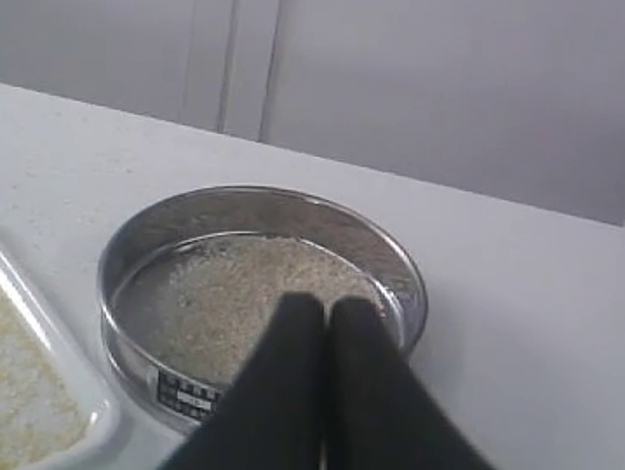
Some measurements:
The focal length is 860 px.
[request] How much distance separates the camera from pixel (180,443)? [cm] No need to be exact. Format: JSON
[reply] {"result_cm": 50}
[request] please estimate depth for pixel (342,0)
[cm] No need to be exact. Format: JSON
[reply] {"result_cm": 101}
[request] Which one's nearer, pixel (368,61) or pixel (185,221)? Format: JSON
[reply] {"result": "pixel (185,221)"}
[request] Am I right that pixel (221,60) is closer to the camera than pixel (176,225), or not? Format: JSON
[reply] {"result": false}
[request] Length of the straight line joining pixel (201,223) and pixel (368,61)? [cm] No need to be exact. Format: JSON
[reply] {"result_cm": 49}
[request] I need to know: is pixel (201,223) over 35 cm from the camera? Format: JSON
[reply] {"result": true}
